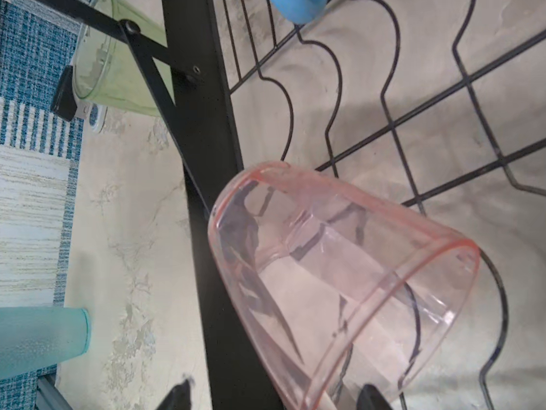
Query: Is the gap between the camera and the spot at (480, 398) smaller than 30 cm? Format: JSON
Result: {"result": true}
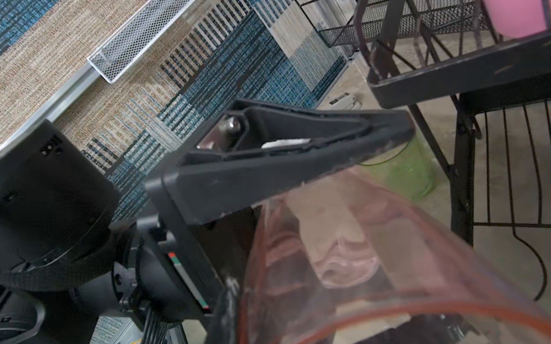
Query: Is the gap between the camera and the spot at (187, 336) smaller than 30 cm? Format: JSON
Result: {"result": false}
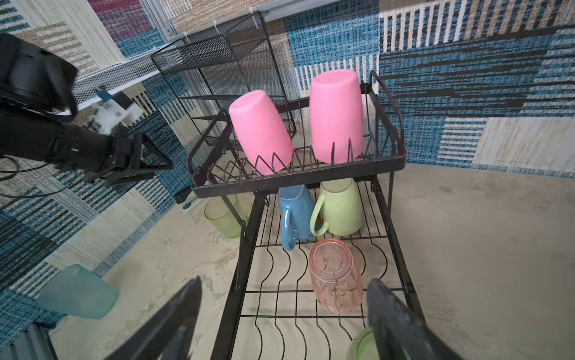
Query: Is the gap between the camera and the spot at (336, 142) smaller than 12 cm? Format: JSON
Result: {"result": false}
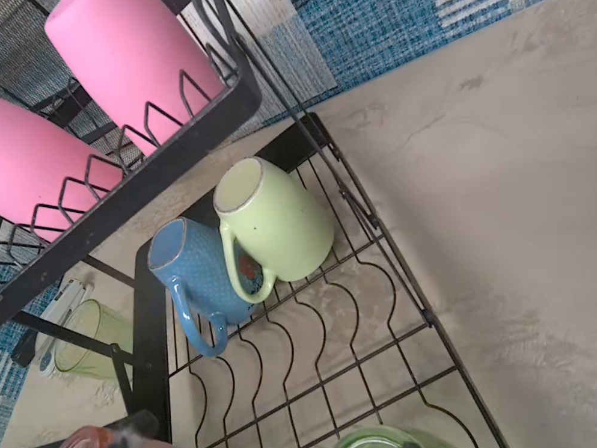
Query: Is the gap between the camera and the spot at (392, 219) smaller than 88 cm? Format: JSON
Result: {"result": true}
